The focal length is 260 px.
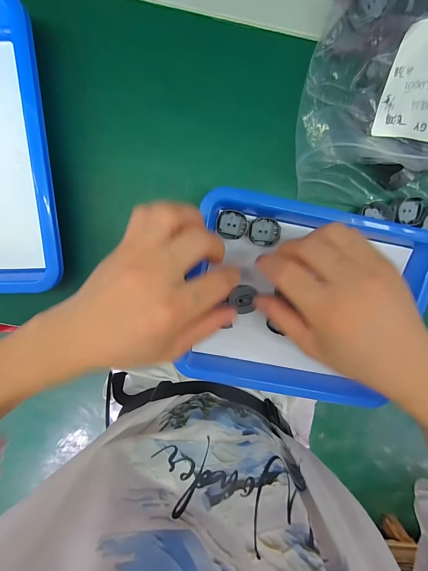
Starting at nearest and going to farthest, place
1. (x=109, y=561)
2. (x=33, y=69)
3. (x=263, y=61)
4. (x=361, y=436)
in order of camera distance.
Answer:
(x=109, y=561) → (x=33, y=69) → (x=263, y=61) → (x=361, y=436)

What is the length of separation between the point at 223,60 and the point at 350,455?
4.567 ft

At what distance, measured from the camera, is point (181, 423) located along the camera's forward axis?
0.847ft

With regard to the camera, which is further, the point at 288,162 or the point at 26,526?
the point at 288,162

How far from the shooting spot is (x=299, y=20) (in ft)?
0.669

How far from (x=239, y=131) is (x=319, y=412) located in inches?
45.94

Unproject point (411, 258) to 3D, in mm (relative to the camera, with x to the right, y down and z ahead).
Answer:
(184, -25, 242)

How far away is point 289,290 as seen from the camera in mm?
168

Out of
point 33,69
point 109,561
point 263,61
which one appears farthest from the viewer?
point 263,61

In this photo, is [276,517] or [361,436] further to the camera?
[361,436]

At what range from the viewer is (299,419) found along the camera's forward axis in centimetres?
38.1

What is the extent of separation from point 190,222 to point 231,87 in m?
0.152

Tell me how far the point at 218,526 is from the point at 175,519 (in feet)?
0.106

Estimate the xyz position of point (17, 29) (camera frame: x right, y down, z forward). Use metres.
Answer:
(-0.138, -0.180, 0.182)

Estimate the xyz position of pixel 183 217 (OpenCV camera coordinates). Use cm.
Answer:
(-1.9, -4.2, 15.9)

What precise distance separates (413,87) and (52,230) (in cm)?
27.3

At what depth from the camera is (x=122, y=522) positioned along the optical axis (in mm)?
174

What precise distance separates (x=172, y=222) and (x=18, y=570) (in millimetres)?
211

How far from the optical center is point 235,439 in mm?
260

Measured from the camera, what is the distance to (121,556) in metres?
0.157

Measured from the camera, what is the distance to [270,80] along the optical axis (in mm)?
225

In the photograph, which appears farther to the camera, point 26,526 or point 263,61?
point 263,61

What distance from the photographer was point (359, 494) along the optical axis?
1.118 meters
